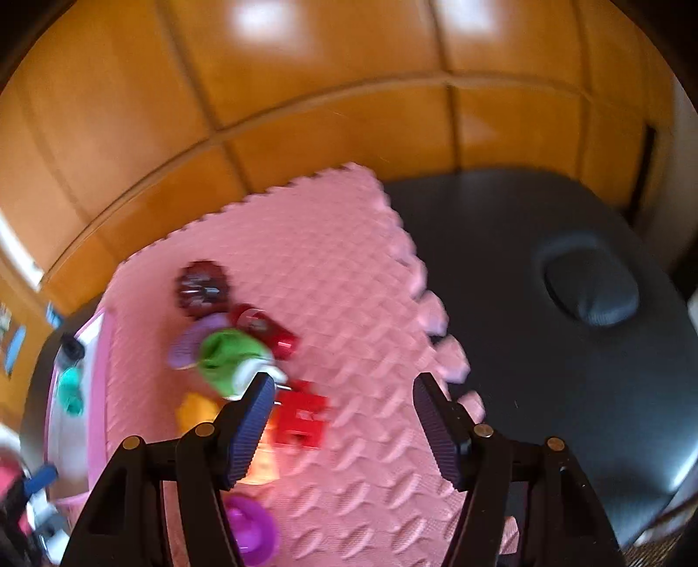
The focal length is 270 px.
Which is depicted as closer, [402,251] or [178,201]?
[402,251]

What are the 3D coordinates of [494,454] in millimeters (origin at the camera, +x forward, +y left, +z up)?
(60, -44, -44)

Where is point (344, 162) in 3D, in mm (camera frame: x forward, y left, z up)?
(411, -1, 240)

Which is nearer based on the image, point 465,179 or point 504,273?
point 504,273

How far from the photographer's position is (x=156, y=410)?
0.684 feet

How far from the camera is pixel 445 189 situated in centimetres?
35.1

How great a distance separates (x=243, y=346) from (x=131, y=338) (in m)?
0.248

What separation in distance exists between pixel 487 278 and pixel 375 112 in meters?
0.312

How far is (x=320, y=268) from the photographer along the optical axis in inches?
10.73

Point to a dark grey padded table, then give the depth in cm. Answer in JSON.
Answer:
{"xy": [524, 244], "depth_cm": 26.2}

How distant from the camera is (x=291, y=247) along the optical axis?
0.306 m

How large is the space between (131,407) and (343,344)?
0.255 metres

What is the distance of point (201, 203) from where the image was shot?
424 mm

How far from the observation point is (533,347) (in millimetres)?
190

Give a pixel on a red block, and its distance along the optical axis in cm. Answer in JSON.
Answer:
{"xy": [303, 412], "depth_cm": 16.0}

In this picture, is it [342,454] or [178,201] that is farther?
[178,201]

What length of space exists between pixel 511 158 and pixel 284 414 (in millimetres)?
575

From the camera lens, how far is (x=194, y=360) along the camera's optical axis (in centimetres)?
21.2

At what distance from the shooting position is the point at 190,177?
381 millimetres
